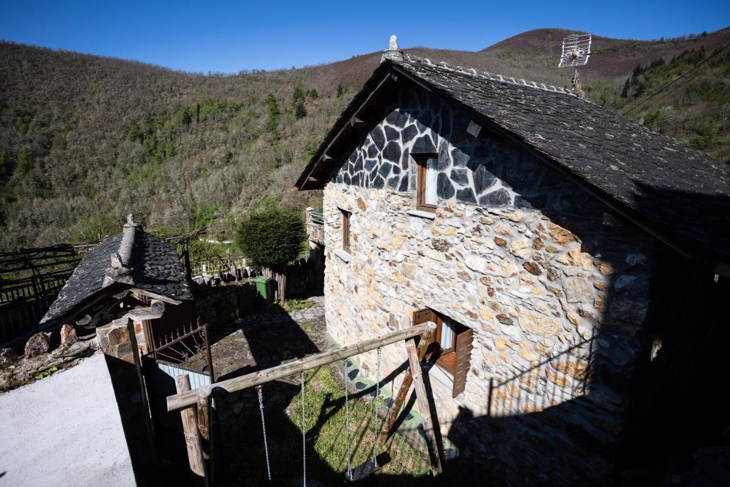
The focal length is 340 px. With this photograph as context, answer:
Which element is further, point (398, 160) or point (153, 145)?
point (153, 145)

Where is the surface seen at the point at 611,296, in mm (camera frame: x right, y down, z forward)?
(2479, 527, 3387)

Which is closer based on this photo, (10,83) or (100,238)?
(100,238)

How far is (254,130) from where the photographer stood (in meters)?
33.5

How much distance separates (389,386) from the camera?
7051 mm

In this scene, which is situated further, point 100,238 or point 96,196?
point 96,196

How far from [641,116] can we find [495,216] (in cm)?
2286

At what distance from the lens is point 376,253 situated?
22.9 ft

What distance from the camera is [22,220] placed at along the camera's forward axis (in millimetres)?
23688

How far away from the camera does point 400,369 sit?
22.2 feet

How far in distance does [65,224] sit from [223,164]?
12.0 m

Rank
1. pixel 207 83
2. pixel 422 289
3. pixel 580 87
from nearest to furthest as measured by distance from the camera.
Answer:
pixel 422 289, pixel 580 87, pixel 207 83

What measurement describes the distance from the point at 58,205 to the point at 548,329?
33.2m

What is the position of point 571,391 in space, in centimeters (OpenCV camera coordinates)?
(236, 169, 385)

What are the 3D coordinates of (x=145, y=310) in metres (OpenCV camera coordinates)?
(-2.76, 0.85, 4.24)

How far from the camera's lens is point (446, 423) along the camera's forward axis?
229 inches

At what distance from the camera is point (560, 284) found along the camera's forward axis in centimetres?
379

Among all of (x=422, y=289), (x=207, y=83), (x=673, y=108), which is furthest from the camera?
(x=207, y=83)

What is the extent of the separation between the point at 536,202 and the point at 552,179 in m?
0.31

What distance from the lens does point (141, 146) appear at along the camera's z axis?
109 feet

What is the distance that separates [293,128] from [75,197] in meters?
19.0

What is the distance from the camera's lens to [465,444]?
213 inches

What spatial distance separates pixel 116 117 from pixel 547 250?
45458 millimetres
